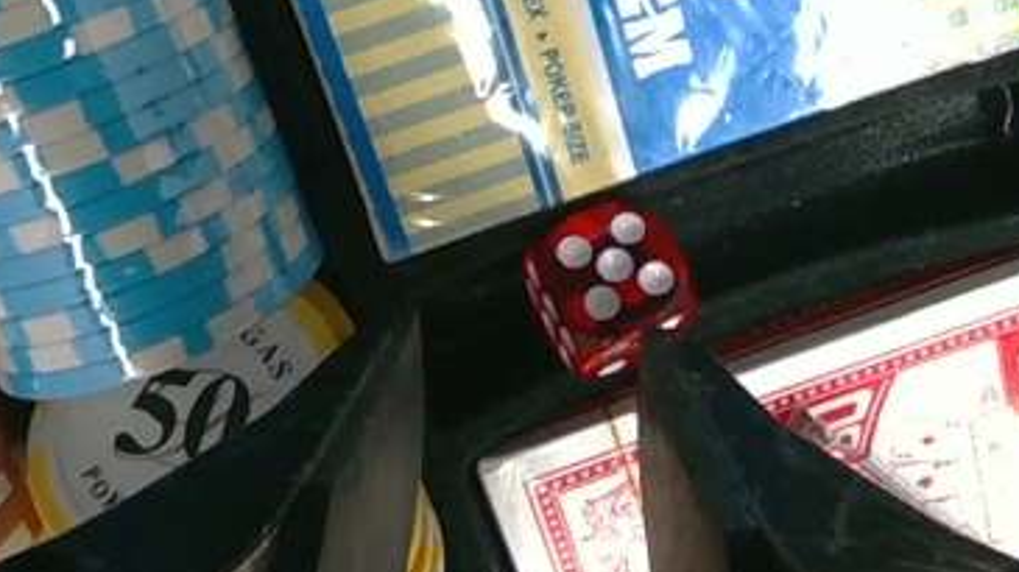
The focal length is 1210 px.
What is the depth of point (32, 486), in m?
0.142
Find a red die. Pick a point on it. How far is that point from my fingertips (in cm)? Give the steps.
Where the fingertips would meet: at (518, 342), depth ≈ 14.9 cm
Red die: at (607, 272), depth ≈ 15.4 cm
Ahead = object depth − fingertip depth = 15.4 − 14.9 = 0.5 cm
Right of the fingertips ≈ 1.1 cm
Down from the fingertips ≈ -0.8 cm
Straight-line distance = √(ahead² + right² + down²) = √(0.5² + 1.1² + (-0.8)²) = 1.4 cm
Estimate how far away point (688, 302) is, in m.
0.159
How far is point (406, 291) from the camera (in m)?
0.154
